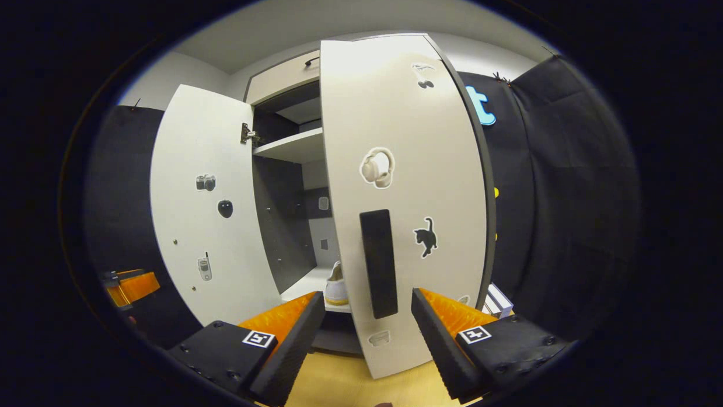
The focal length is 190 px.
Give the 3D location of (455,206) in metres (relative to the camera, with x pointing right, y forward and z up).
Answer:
(0.142, 0.258, -0.004)

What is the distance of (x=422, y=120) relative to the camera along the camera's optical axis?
24.2 cm

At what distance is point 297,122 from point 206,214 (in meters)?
0.505

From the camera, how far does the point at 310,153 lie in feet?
1.728

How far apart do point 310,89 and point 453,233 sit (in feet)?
1.554

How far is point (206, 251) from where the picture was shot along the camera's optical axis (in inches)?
9.57

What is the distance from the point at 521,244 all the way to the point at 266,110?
1.314 meters

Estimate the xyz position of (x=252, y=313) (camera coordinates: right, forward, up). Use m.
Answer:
(-0.249, 0.305, -0.281)

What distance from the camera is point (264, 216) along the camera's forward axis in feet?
1.417

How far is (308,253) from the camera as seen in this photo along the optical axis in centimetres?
65.2

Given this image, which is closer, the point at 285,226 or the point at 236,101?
the point at 236,101

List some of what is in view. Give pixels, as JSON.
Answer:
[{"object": "handle", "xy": [377, 263]}]

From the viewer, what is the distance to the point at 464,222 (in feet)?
0.864

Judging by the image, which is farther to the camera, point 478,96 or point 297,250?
point 478,96

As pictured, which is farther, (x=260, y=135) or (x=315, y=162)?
(x=315, y=162)

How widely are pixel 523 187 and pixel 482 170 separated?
0.770 metres

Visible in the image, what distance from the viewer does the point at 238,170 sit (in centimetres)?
34.5

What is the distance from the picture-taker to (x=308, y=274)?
23.77 inches
